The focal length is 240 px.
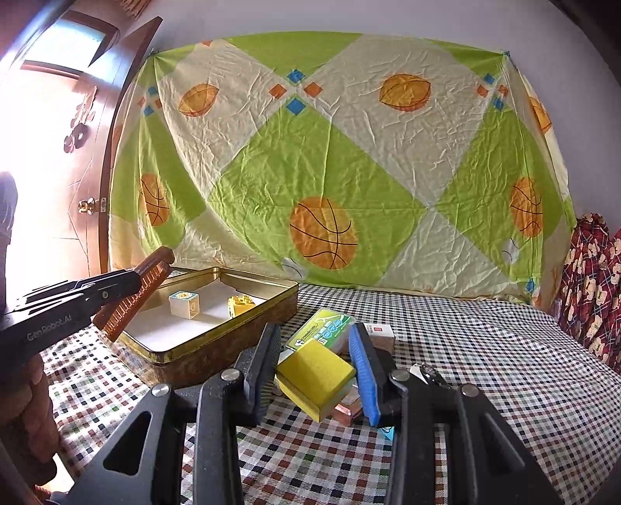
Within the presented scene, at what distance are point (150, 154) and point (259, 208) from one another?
0.43m

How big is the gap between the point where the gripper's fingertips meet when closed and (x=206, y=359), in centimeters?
13.5

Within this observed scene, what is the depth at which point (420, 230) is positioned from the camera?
0.49 metres

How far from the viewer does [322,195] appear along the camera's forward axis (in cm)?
50.6

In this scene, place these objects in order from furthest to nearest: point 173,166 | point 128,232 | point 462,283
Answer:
1. point 128,232
2. point 173,166
3. point 462,283

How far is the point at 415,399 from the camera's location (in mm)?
61

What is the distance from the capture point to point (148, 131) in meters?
0.53

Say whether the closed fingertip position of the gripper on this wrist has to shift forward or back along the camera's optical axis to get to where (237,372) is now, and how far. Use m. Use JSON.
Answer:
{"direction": "back", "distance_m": 0.053}

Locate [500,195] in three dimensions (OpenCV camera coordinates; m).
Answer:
(0.459, -0.178, 0.434)

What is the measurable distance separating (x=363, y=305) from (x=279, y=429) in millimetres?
331

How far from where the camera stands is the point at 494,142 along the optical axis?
0.41 meters

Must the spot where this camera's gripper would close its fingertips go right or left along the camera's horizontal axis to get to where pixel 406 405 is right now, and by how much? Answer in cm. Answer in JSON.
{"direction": "right", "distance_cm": 2.7}

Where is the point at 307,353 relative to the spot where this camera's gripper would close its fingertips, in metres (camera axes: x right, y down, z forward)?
(-0.004, 0.003, -0.026)

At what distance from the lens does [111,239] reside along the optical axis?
58.8cm

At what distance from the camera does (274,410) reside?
0.582 ft

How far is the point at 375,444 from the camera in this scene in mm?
141

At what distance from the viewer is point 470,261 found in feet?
1.56

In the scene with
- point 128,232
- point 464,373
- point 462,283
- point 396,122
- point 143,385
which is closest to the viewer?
point 143,385

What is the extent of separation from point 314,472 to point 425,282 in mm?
483

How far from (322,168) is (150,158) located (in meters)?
0.54

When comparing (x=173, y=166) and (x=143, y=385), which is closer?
(x=143, y=385)

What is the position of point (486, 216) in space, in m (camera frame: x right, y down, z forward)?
(0.413, -0.121, 0.451)

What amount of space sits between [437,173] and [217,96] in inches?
23.75

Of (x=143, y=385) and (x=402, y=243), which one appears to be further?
(x=402, y=243)

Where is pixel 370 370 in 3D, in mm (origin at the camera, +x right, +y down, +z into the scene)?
(21, 38, 80)

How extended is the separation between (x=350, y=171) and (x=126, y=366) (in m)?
0.53

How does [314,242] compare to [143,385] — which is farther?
[314,242]
